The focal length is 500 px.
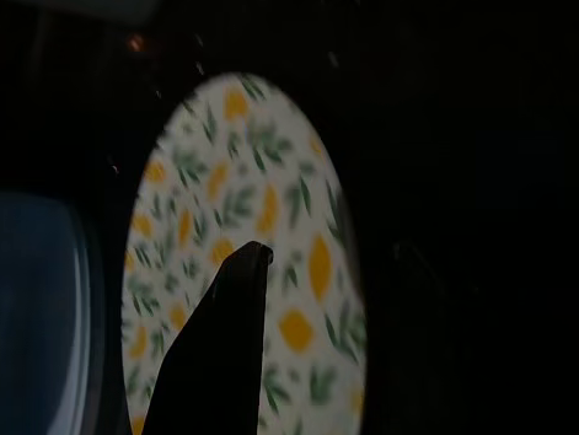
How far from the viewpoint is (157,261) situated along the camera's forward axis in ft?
0.86

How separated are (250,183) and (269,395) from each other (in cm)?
7.7

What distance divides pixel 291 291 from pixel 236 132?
7.2 centimetres

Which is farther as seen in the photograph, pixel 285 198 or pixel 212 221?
pixel 212 221

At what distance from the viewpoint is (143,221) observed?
27.6 centimetres

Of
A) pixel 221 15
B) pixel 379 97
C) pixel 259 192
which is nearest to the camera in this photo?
pixel 379 97

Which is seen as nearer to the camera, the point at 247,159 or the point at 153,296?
the point at 247,159

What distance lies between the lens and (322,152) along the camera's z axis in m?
0.16

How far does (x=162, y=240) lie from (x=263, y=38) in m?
0.12

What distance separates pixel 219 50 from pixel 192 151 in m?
0.05

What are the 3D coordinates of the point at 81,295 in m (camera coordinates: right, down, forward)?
(-0.141, 0.053, 0.341)

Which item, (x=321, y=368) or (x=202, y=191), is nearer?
(x=321, y=368)

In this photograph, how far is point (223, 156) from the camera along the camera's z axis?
211 millimetres

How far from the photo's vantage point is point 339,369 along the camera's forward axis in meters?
0.15

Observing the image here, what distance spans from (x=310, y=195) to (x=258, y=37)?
8.8 centimetres

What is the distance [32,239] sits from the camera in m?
0.35

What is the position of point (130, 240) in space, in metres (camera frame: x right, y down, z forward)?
(-0.090, 0.013, 0.284)

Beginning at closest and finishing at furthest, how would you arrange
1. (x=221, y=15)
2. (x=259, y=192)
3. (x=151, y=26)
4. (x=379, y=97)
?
1. (x=379, y=97)
2. (x=259, y=192)
3. (x=221, y=15)
4. (x=151, y=26)

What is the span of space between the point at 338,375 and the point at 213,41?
0.562 ft

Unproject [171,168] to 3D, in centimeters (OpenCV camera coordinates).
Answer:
(-5.9, -2.5, 25.0)

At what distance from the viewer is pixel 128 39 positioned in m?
0.34

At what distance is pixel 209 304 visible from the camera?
8.2 centimetres

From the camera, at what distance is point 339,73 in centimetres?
16.5
